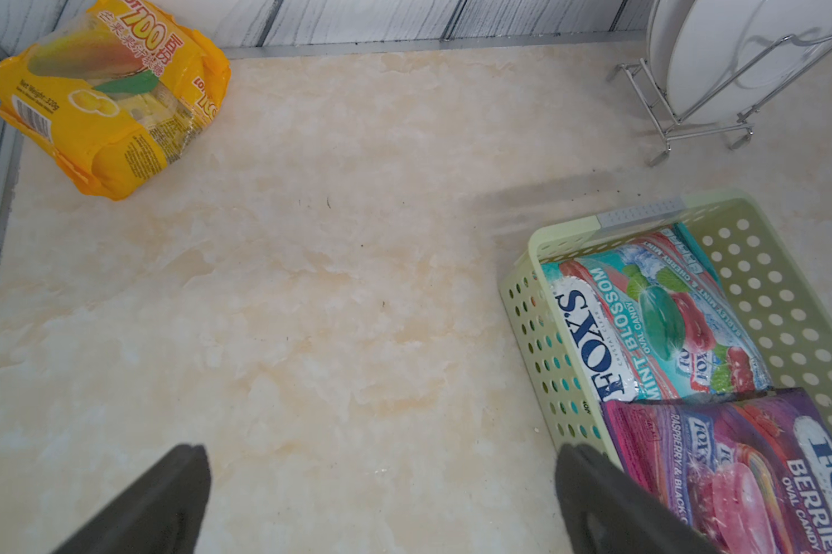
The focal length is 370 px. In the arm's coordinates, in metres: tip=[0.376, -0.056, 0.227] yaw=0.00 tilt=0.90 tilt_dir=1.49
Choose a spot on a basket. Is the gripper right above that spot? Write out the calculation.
Basket: pixel (779, 310)
Going straight down, the gripper lands at: (343, 435)
Gap right in the image ≈ 0.340 m
Gap up in the image ≈ 0.084 m
Image right, in the arm's axes = (cos(yaw), sin(yaw)) = (cos(0.00), sin(0.00)) = (1.000, 0.000)
Image up, in the arm's axes = (-sin(yaw), cos(yaw)) = (0.000, 1.000)
Move = gap right × image right + gap up × image up = 0.340 × (1.000, 0.000) + 0.084 × (0.000, 1.000) = (0.340, 0.084) m
Goal = tip + move = (0.376, -0.056) + (0.340, 0.084) = (0.716, 0.028) m
Length of the move = √(0.340² + 0.084²) = 0.350 m
Lined up (within 0.02 m)? 0.350 ≥ 0.02, so no
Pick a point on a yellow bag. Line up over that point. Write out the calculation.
Yellow bag: pixel (114, 91)
Going straight down, the gripper lands at: (343, 435)
Gap right in the image ≈ -0.209 m
Gap up in the image ≈ 0.254 m
Image right, in the arm's axes = (cos(yaw), sin(yaw)) = (cos(0.00), sin(0.00)) = (1.000, 0.000)
Image up, in the arm's axes = (-sin(yaw), cos(yaw)) = (0.000, 1.000)
Move = gap right × image right + gap up × image up = -0.209 × (1.000, 0.000) + 0.254 × (0.000, 1.000) = (-0.209, 0.254) m
Goal = tip + move = (0.376, -0.056) + (-0.209, 0.254) = (0.167, 0.198) m
Length of the move = √((-0.209)² + 0.254²) = 0.329 m
Lined up already (within 0.02 m)? 0.329 ≥ 0.02, so no
